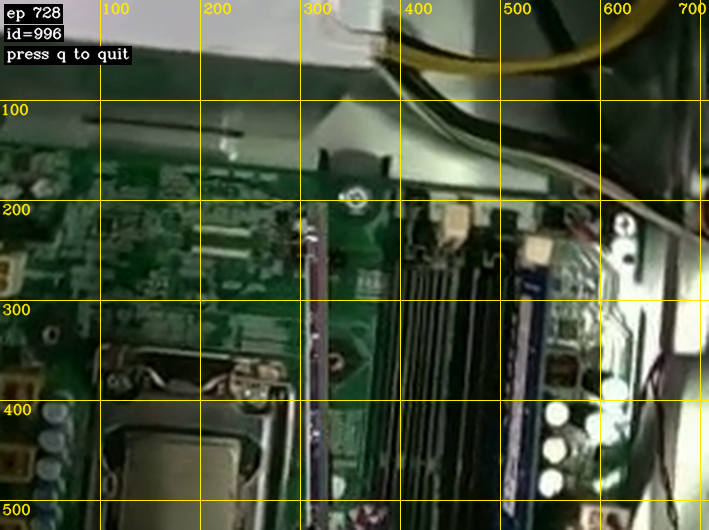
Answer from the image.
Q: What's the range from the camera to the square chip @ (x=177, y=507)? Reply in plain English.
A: The estimated depth of the square chip @ (x=177, y=507) from the camera is 0.273 metres.
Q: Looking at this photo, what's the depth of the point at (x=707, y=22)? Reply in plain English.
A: Looking through the camera, the point at (x=707, y=22) is about 0.291 metres away.
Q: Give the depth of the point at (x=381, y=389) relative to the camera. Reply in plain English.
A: The camera's distance to the point at (x=381, y=389) comes out to 0.283 metres.
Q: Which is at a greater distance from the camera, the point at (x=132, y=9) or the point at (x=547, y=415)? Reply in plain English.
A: Out of the point at (x=132, y=9) and the point at (x=547, y=415), the one further from the camera is the point at (x=547, y=415).
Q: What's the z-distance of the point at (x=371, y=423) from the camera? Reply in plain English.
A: The depth at the point at (x=371, y=423) is 0.284 metres.
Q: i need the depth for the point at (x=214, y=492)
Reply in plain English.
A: From where the picture was taken, the point at (x=214, y=492) is about 0.274 metres away.
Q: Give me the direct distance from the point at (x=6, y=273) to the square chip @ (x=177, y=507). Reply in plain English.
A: The straight-line distance between the point at (x=6, y=273) and the square chip @ (x=177, y=507) is 0.075 metres.
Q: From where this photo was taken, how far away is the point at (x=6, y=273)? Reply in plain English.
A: The camera's distance to the point at (x=6, y=273) comes out to 0.267 metres.
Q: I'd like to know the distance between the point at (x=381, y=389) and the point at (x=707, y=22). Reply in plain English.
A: Measured in 3D, the distance from the point at (x=381, y=389) to the point at (x=707, y=22) is 0.135 metres.
